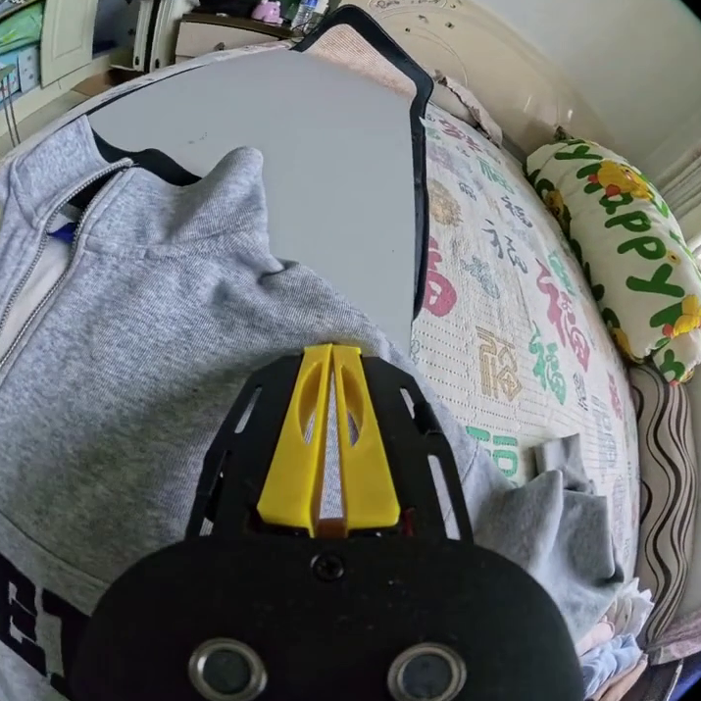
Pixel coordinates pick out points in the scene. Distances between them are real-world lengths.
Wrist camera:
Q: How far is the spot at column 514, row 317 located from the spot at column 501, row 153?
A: I'd say 1.159 m.
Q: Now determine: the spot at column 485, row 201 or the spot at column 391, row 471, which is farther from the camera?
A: It would be the spot at column 485, row 201.
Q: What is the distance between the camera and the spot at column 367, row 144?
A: 0.389 m.
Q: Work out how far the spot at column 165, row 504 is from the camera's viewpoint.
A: The camera is 0.112 m from the spot at column 165, row 504.
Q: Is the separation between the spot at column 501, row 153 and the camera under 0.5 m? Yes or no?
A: No
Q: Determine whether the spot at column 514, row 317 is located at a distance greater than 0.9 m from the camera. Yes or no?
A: No
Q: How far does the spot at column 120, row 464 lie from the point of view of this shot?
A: I'd estimate 0.107 m.
